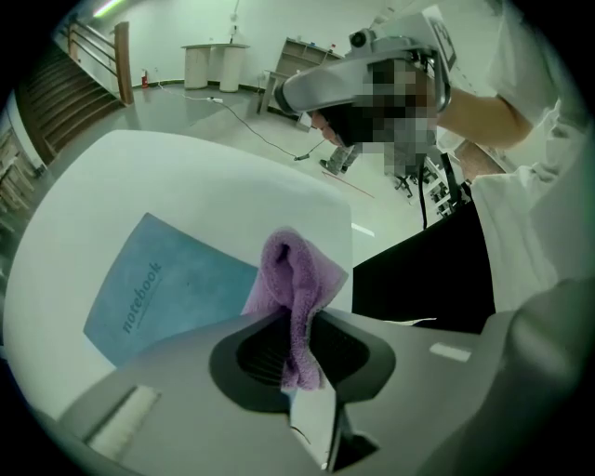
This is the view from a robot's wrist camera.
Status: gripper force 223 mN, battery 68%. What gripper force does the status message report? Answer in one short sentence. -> The gripper force is 223 mN.
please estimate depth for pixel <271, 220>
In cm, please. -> 17.0 cm
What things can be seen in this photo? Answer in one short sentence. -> There is a purple cloth, a blue notebook, a white table, a staircase and a person holding a device.
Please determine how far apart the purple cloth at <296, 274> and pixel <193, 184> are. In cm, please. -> 17.7 cm
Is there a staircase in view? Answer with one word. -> Yes
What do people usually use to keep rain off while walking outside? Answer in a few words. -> An umbrella or raincoat
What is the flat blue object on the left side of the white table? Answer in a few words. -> A blue notebook
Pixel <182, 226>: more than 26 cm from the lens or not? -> no
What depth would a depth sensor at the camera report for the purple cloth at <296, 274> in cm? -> 9.6 cm
